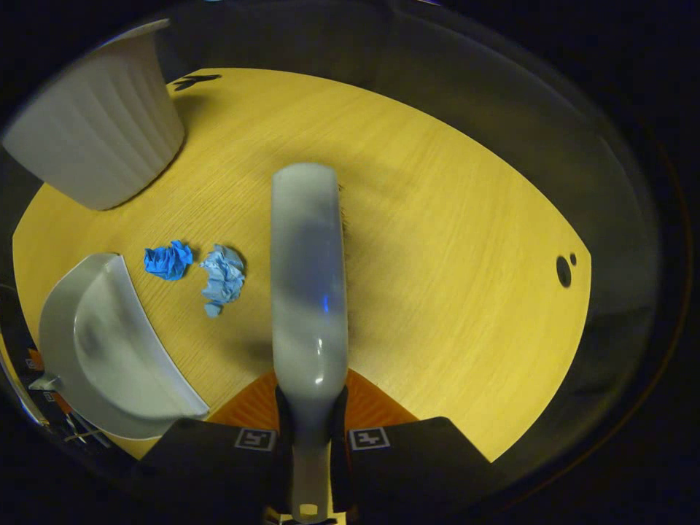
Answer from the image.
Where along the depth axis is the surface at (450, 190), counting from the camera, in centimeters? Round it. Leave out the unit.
25

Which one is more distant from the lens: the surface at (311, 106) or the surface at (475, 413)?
surface at (311, 106)

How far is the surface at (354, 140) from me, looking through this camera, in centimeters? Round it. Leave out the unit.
24

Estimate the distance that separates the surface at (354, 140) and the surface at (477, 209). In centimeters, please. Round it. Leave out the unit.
17

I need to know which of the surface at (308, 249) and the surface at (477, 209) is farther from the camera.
surface at (477, 209)

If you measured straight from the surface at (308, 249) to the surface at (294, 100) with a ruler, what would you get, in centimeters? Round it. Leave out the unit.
32

